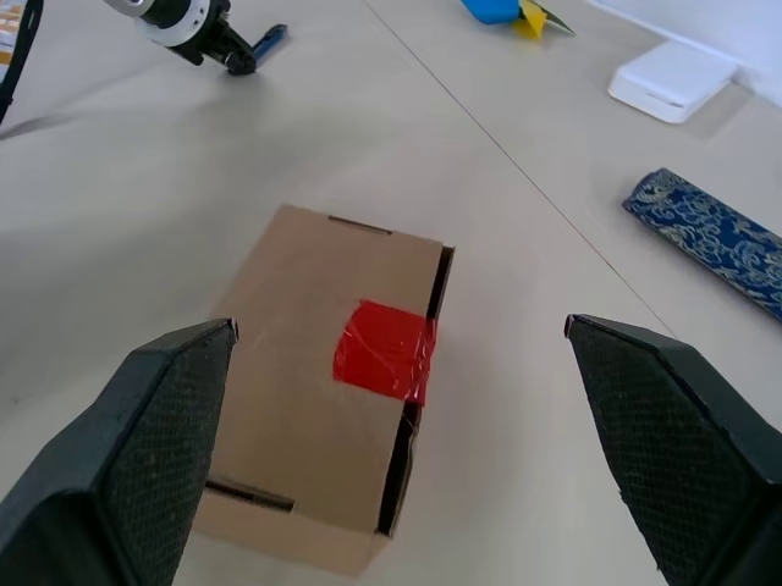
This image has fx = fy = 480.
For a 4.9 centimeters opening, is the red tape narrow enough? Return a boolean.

True

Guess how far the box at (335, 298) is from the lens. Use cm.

Estimated at 21.5 centimeters.

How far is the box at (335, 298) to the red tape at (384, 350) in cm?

3.5 centimeters

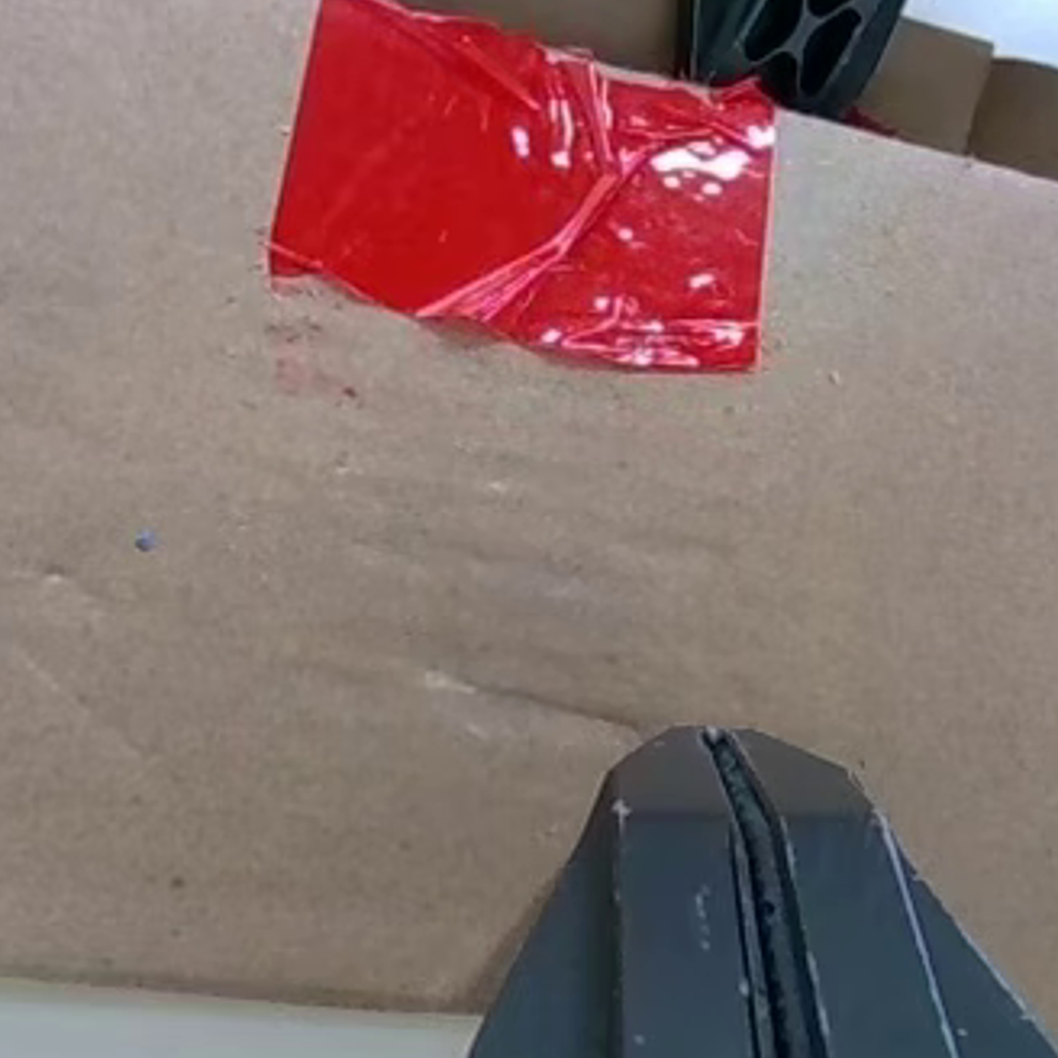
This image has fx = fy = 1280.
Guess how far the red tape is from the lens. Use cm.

Estimated at 11.4 centimeters.

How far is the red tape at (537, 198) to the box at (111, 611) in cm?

5.2 centimeters

